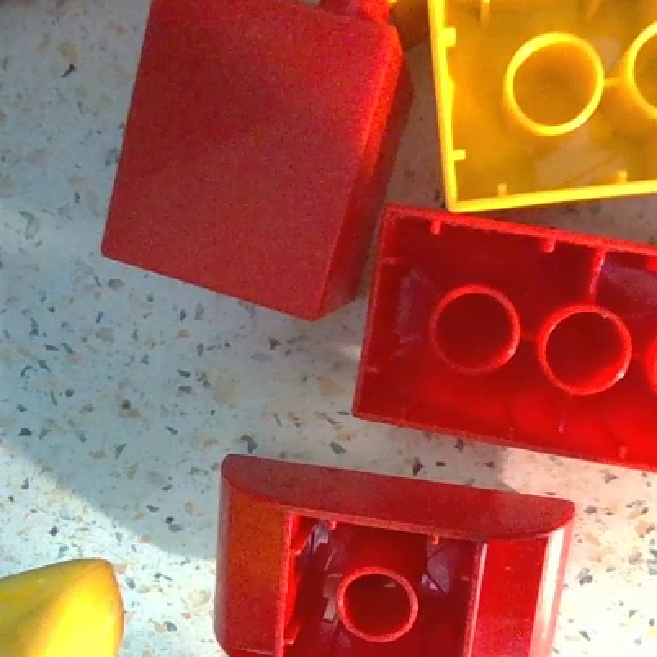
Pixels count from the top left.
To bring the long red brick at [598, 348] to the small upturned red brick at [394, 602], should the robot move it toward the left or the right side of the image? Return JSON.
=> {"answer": "left"}
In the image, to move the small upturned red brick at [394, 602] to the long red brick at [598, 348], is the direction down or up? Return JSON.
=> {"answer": "up"}
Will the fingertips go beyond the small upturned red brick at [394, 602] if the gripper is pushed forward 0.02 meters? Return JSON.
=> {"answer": true}
